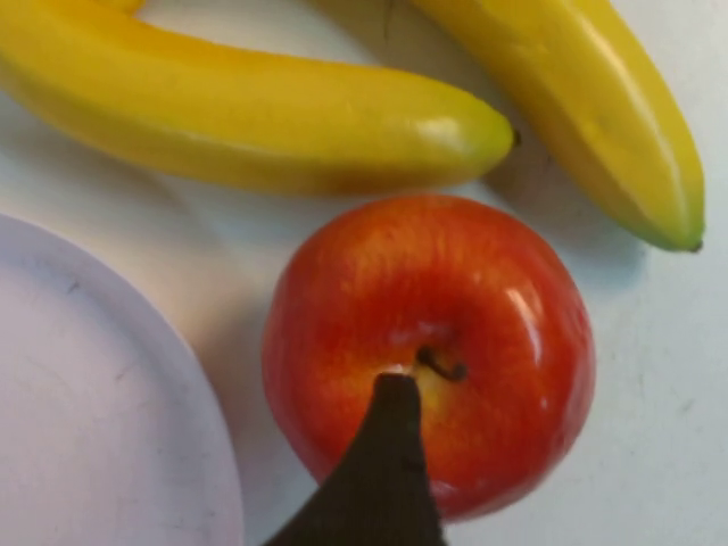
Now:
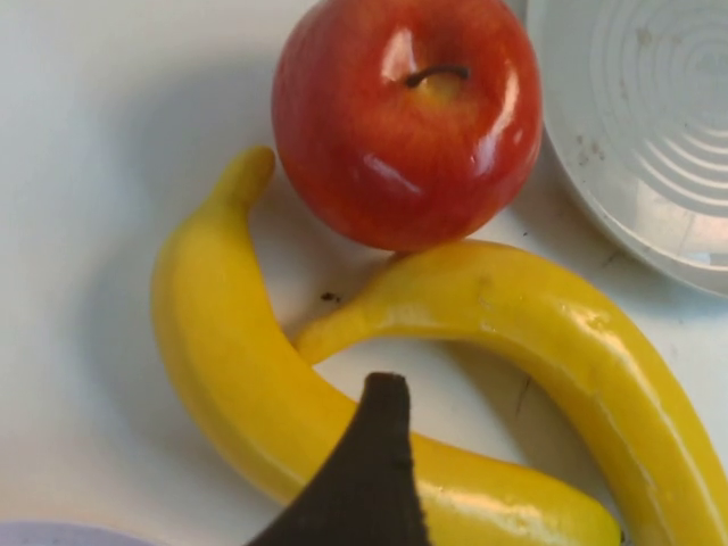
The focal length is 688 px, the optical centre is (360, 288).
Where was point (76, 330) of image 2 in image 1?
out of view
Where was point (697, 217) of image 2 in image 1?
out of view
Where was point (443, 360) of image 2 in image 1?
[291, 0]
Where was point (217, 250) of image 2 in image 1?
out of view
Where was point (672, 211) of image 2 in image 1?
out of view
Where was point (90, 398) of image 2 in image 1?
out of view
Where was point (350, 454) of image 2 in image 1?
on the gripper
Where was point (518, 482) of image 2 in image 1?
[350, 70]
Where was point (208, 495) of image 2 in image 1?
[71, 182]
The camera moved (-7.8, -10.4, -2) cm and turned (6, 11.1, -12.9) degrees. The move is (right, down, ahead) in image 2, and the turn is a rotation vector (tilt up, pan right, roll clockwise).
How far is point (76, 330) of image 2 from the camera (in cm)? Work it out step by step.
Same point in image 1: out of view, so can't triangulate
Depth by eye: about 22.4 cm
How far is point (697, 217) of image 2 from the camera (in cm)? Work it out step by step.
Same point in image 1: out of view, so can't triangulate
Depth by eye: about 28.1 cm
